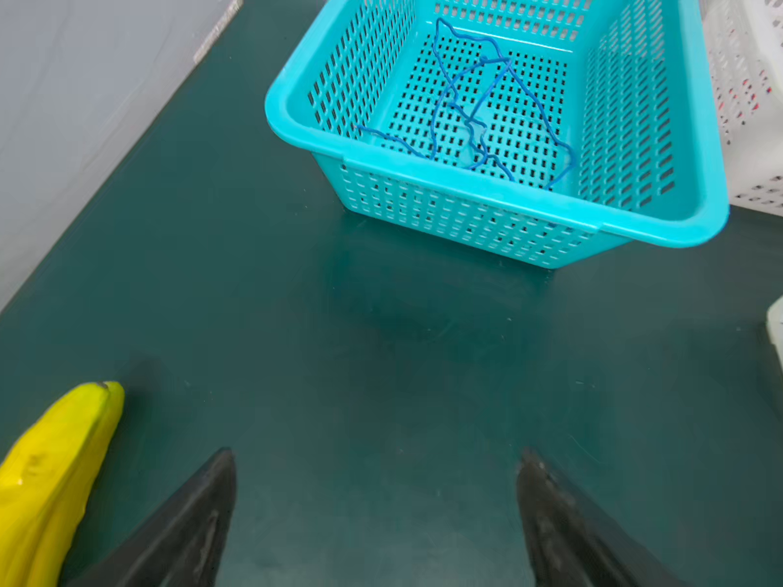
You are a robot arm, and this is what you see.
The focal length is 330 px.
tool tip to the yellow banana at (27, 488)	0.19 metres
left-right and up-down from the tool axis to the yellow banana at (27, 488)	left 0.17 metres and down 0.07 metres
